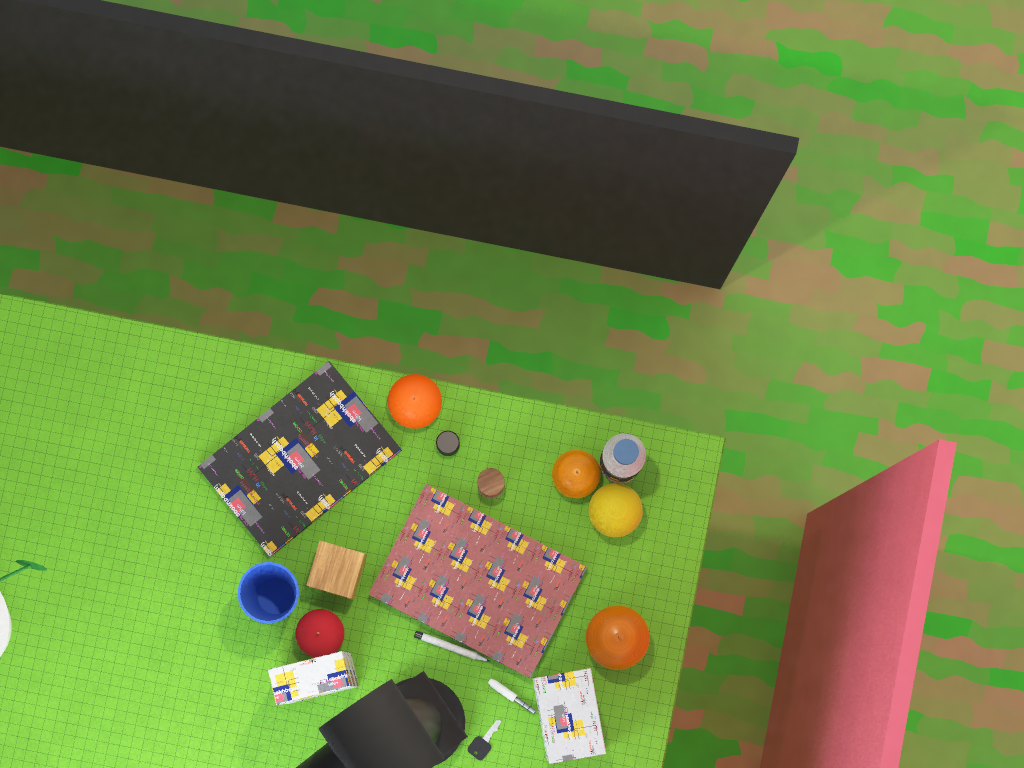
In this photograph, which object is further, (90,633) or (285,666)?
(90,633)

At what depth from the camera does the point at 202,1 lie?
4197 millimetres

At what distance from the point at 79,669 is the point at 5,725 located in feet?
0.369

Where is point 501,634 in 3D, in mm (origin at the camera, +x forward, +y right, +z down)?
(3134, -13, 307)

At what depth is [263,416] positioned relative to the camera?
3171 millimetres

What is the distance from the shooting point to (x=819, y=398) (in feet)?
13.535

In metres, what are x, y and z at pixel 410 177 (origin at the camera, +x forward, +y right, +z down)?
(3.729, -0.148, -0.301)

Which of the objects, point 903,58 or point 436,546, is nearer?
point 436,546

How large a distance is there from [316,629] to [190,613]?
0.558 feet

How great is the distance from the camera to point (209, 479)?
316.1 centimetres

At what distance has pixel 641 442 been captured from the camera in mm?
3076

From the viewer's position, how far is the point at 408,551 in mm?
3145

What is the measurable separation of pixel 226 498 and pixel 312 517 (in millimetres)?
109

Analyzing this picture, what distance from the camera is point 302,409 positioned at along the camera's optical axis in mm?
3172

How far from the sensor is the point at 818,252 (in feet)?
13.628

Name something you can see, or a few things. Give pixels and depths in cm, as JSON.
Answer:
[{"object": "plug", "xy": [510, 695], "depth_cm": 313.5}, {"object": "cylinder", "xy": [448, 443], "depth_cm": 315.1}]

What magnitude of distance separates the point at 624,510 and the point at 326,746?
75.1 cm

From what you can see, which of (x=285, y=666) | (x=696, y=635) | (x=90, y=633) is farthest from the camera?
(x=696, y=635)
